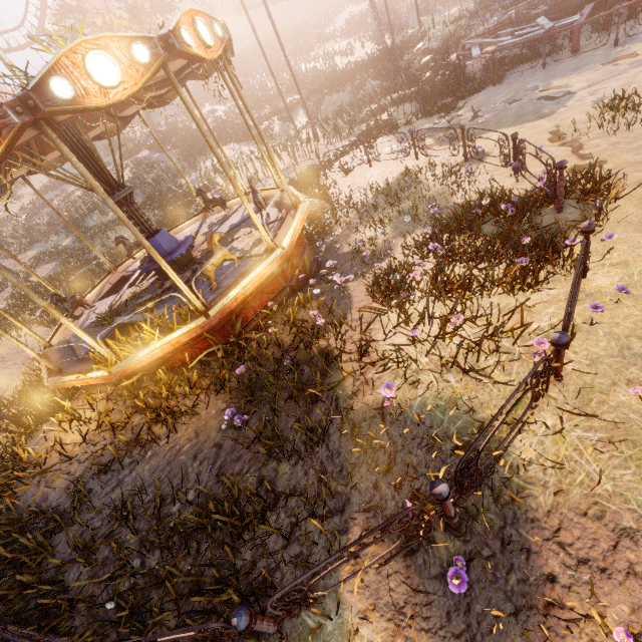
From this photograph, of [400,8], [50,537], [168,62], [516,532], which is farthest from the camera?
[400,8]

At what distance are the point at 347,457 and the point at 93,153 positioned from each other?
25.0ft

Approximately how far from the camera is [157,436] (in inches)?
219

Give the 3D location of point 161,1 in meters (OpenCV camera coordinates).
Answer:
(-13.08, -26.13, 26.25)

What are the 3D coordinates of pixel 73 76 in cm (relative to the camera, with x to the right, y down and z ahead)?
(-300, -296, 389)

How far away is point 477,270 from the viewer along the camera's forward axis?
5777 millimetres

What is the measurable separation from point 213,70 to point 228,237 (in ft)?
13.4

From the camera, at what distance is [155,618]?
353 cm

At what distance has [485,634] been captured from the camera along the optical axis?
2.95 m

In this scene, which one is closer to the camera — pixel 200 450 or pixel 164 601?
pixel 164 601

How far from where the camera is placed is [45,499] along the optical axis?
5.14 metres

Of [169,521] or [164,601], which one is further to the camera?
[169,521]

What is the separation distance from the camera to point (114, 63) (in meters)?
4.07

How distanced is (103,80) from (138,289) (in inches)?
229

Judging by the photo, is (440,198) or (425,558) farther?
(440,198)

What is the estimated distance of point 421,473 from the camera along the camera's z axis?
3688 millimetres

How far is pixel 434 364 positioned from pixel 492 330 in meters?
0.97

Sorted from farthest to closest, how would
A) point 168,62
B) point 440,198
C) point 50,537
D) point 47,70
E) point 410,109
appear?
1. point 410,109
2. point 440,198
3. point 168,62
4. point 50,537
5. point 47,70

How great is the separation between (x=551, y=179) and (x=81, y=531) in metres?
10.1

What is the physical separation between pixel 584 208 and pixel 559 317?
2861 mm

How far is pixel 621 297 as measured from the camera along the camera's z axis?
4.25 metres

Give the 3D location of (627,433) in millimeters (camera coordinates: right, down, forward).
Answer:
(3060, 1127, 3205)

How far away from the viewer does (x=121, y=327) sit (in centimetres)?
773
